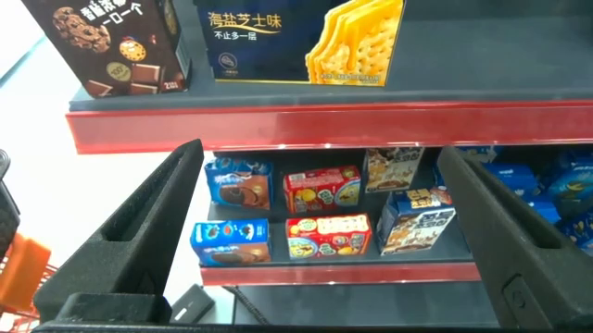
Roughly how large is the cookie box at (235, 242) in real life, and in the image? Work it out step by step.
Real size ~ 13.1 cm
Endpoints: (191, 245), (268, 241)
Size in the image = sqrt((268 - 191)**2 + (245 - 241)**2) = 77 px
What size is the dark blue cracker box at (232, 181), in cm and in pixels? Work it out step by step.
Real size ~ 12.9 cm
Endpoints: (207, 178), (272, 187)
Size in the image = sqrt((272 - 207)**2 + (187 - 178)**2) = 66 px
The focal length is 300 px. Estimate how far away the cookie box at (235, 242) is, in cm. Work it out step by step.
Depth = focal length * real size / size in the image = 300 * 13.1 / 77 = 51.0 cm
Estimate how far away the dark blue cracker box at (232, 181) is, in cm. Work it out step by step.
Depth = focal length * real size / size in the image = 300 * 12.9 / 66 = 58.6 cm
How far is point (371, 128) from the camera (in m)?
0.270
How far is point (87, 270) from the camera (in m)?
0.070
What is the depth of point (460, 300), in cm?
83.3
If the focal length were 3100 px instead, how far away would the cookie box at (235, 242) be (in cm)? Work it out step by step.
Depth = focal length * real size / size in the image = 3100 * 13.1 / 77 = 527.4 cm
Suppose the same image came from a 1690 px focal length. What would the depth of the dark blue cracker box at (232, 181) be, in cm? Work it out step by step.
Depth = focal length * real size / size in the image = 1690 * 12.9 / 66 = 330.3 cm
